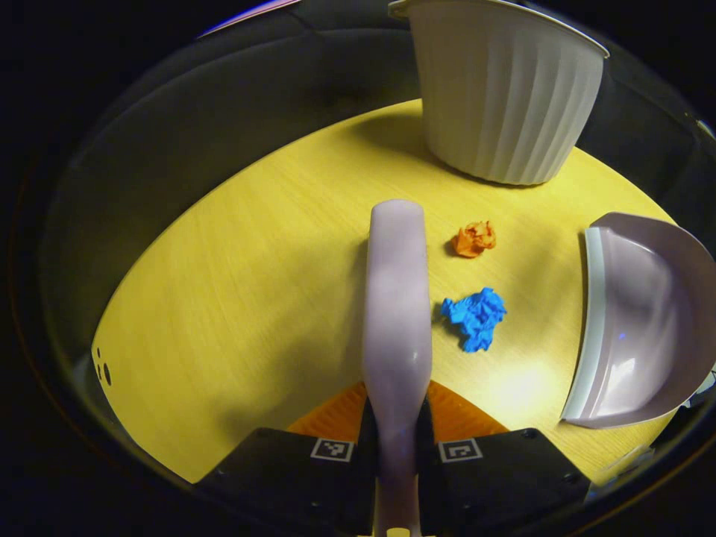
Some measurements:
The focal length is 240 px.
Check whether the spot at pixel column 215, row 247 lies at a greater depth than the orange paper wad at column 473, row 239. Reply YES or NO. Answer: YES
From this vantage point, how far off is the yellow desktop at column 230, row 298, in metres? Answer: ~0.203 m
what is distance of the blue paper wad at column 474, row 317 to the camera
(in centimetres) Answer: ~14.2 cm
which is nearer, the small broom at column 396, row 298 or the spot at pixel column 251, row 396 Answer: the small broom at column 396, row 298
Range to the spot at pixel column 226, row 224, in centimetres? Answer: ~25.7 cm
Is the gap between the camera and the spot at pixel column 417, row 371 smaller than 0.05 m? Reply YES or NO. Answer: NO
